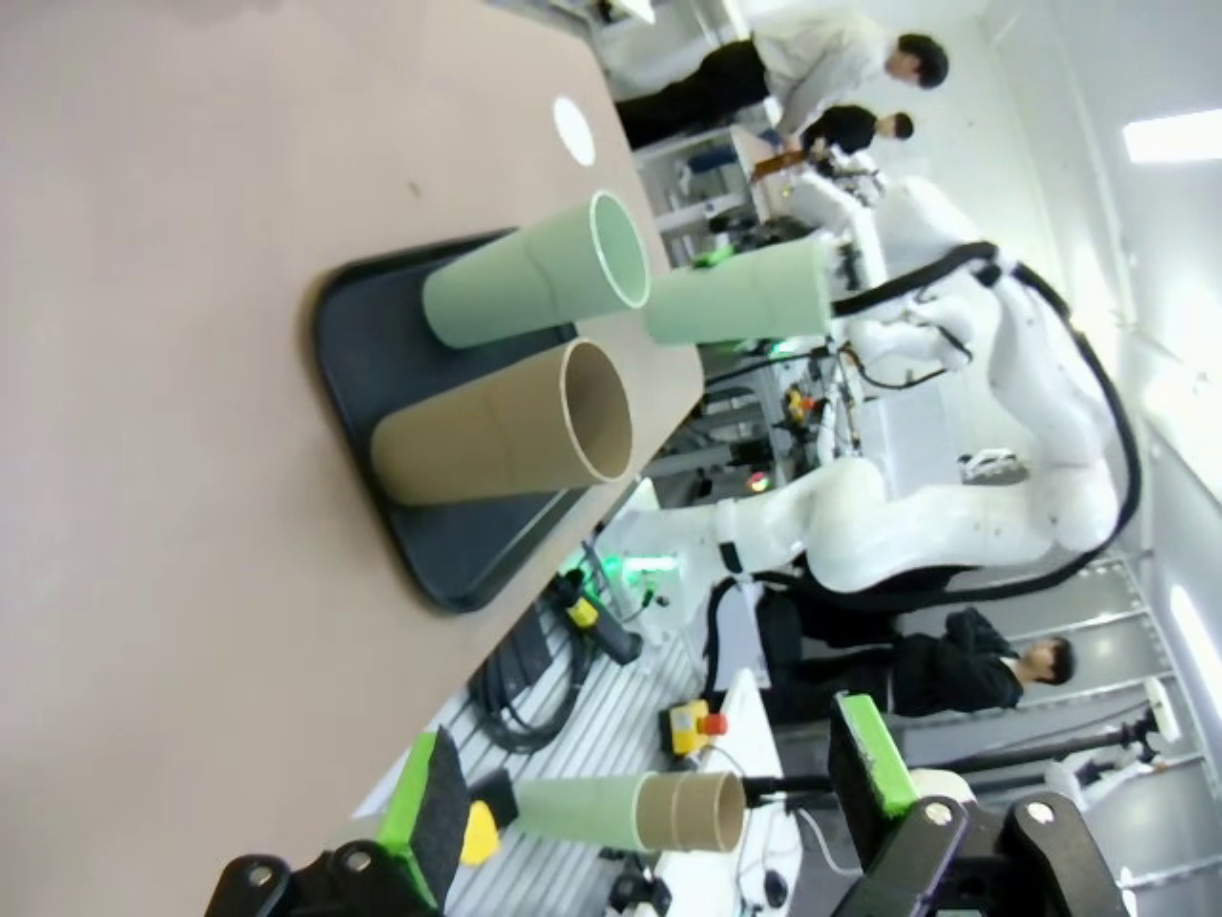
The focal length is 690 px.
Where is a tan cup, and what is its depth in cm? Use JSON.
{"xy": [541, 425], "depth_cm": 35.7}
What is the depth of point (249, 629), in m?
0.33
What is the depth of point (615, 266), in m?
0.46
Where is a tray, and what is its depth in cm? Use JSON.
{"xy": [379, 354], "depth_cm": 43.6}
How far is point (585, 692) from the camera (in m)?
0.88
